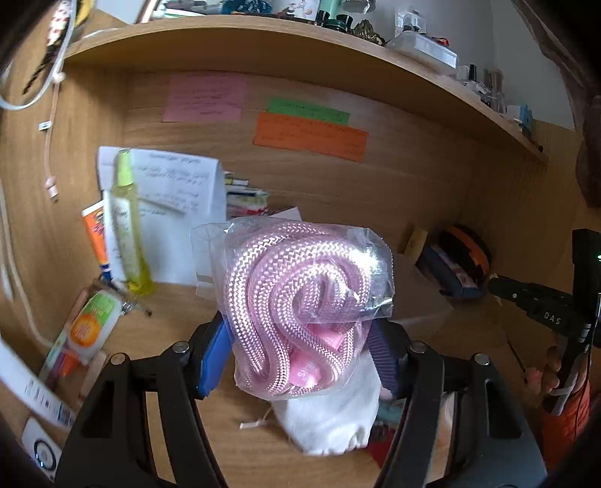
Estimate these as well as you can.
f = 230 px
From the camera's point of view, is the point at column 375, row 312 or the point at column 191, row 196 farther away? the point at column 191, row 196
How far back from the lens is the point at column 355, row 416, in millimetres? 151 mm
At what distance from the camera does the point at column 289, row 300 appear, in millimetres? 95 mm
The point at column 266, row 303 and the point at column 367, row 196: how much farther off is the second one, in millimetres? 365 mm
